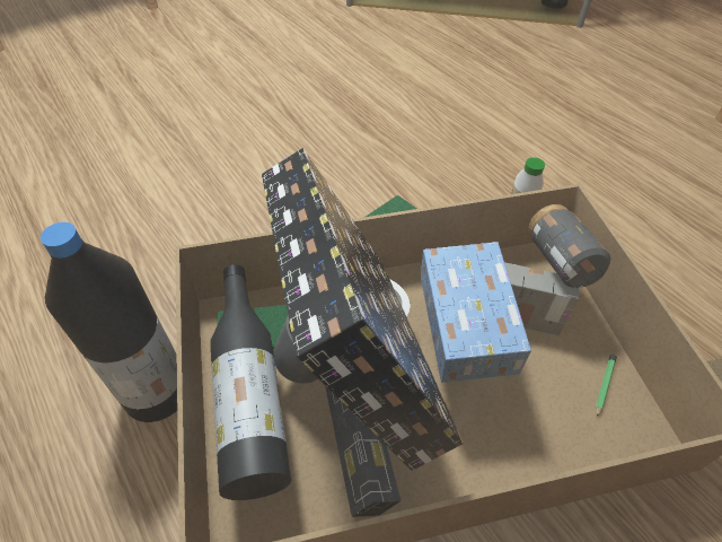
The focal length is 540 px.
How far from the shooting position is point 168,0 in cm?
144.4

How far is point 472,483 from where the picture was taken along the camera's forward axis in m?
0.654

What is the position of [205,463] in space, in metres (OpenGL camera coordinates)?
(-0.190, -0.236, -0.664)

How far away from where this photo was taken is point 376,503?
0.588 meters

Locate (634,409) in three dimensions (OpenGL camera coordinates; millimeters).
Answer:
(362, -183, -717)

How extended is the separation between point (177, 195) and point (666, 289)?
2.730ft

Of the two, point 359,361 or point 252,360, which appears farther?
point 252,360

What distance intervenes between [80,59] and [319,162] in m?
0.676

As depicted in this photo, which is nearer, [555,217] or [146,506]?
[146,506]

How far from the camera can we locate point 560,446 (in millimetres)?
684

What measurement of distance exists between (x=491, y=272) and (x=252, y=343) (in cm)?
30.3

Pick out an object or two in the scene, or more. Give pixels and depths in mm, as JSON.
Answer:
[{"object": "jar", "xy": [569, 246], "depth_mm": 698}, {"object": "box", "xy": [362, 463], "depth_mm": 612}]

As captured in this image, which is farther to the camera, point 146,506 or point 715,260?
point 715,260

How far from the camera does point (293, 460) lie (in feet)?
2.200

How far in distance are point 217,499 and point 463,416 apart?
12.67 inches

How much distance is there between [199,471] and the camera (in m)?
0.617

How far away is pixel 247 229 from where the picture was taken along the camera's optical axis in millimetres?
920

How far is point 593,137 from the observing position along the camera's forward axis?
42.84 inches
